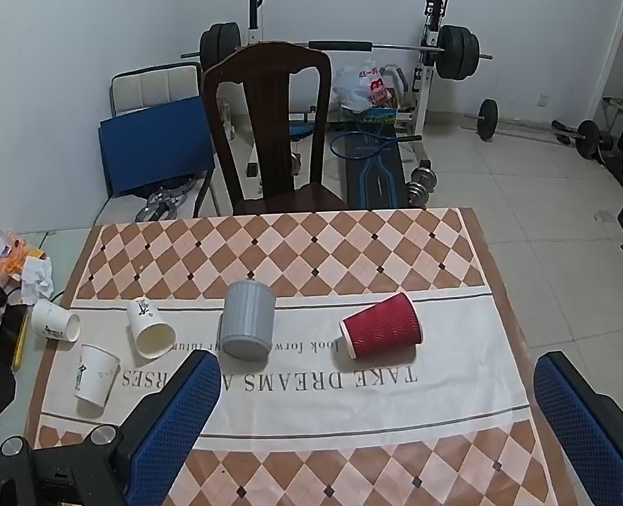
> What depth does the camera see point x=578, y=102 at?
Approximately 89.9 inches.
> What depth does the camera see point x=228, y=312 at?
Approximately 22.3 inches.
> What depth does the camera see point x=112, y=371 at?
Approximately 21.2 inches.
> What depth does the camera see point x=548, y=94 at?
Approximately 89.5 inches.
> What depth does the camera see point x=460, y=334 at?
Approximately 23.2 inches.
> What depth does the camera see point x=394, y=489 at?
Approximately 17.0 inches.
